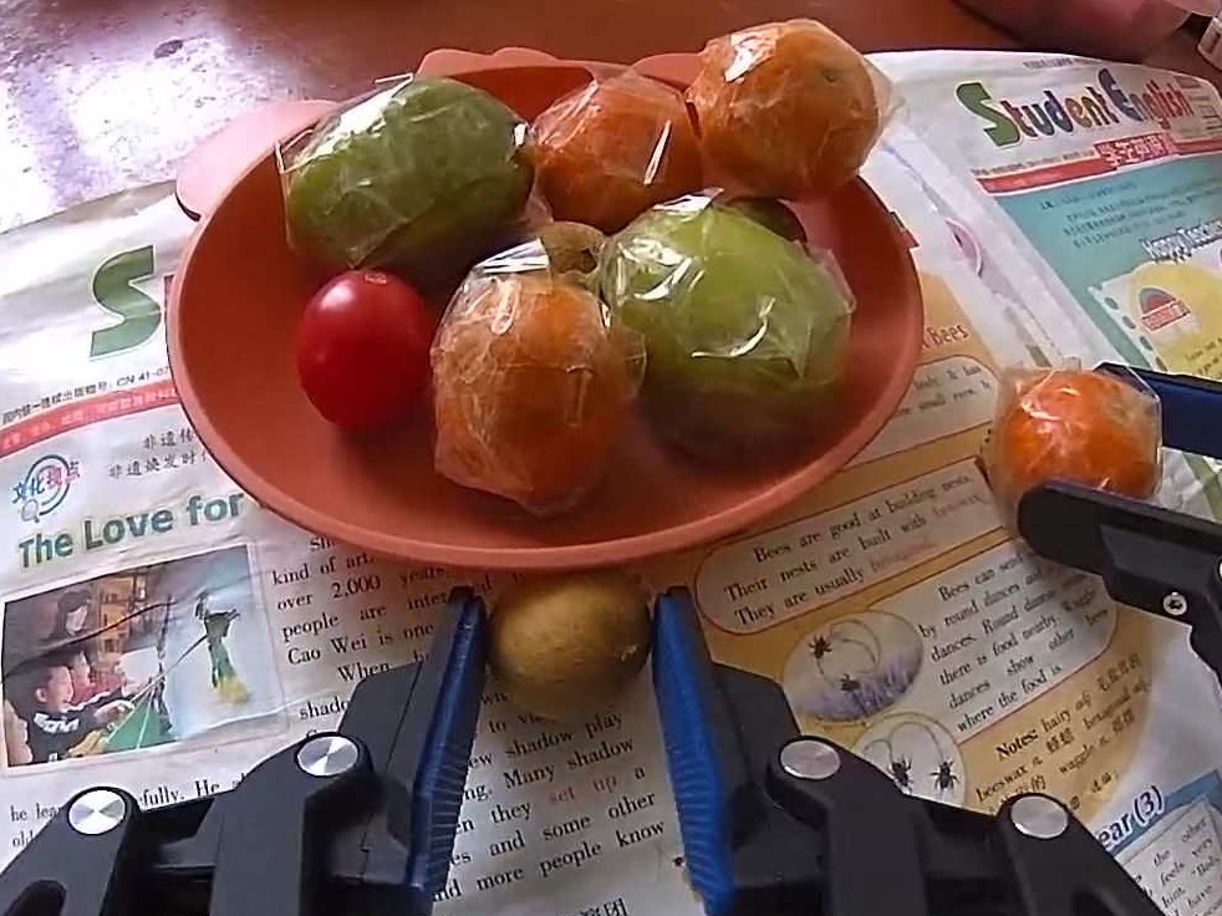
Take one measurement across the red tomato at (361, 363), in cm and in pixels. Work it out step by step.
Real span ~ 3.0 cm
Edges: (352, 429), (374, 270)
Apparent span = sqrt((374 - 352)**2 + (429 - 270)**2) = 161 px
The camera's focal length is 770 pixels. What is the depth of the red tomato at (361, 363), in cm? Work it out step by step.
Distance from the camera = focal length * real span / apparent span = 770 * 3.0 / 161 = 14.3 cm
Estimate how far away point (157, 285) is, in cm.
17.0
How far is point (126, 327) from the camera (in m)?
0.16
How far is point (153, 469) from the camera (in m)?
0.14
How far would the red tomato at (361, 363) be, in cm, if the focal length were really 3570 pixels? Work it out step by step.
Distance from the camera = focal length * real span / apparent span = 3570 * 3.0 / 161 = 66.5 cm
